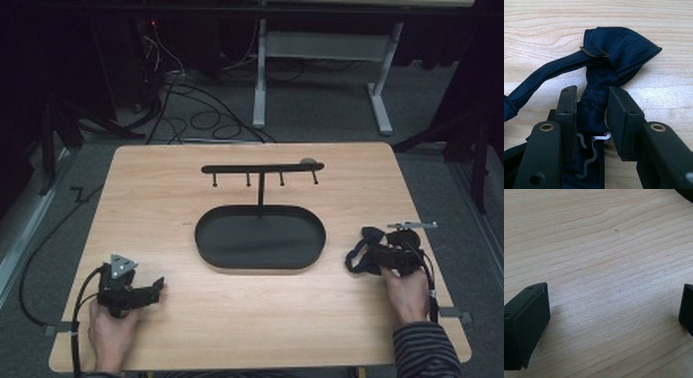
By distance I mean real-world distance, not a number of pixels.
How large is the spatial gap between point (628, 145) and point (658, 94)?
0.058 meters

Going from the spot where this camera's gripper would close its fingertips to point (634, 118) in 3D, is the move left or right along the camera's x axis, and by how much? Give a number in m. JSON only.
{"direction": "right", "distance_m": 0.019}

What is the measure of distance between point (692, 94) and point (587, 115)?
0.077 m

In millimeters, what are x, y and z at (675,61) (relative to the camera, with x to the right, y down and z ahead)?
(55, -24, 131)

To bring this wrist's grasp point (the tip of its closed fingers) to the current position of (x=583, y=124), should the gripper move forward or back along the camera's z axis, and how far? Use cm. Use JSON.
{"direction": "back", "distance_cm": 2.3}

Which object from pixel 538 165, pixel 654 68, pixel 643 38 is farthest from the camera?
pixel 654 68

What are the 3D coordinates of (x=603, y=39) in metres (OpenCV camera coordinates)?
(0.003, -0.035, 0.111)

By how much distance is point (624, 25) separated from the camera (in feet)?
0.468

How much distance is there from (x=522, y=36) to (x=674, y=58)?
12.2 cm

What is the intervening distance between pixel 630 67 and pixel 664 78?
0.037 m

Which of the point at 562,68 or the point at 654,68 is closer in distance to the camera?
the point at 562,68

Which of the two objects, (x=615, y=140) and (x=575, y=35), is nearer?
(x=615, y=140)

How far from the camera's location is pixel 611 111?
0.298 ft

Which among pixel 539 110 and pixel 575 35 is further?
pixel 575 35

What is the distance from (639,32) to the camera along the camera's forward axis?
0.140 meters

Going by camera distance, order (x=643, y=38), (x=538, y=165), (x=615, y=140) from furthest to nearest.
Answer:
(x=643, y=38)
(x=615, y=140)
(x=538, y=165)

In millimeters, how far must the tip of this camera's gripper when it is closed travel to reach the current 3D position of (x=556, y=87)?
31

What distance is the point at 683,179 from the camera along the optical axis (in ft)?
0.160

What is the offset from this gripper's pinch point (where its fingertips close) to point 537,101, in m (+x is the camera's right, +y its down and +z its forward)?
(-0.040, -0.002, 0.008)

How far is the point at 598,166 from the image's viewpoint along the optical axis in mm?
87

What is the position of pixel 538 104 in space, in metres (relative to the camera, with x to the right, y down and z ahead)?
(-0.044, 0.007, 0.120)

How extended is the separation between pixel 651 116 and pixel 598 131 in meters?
0.045

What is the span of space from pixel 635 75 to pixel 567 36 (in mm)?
64

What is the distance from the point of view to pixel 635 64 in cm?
10.3

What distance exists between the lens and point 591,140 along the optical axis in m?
0.088

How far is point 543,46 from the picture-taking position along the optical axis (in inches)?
5.36

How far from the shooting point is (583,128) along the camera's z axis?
89 millimetres
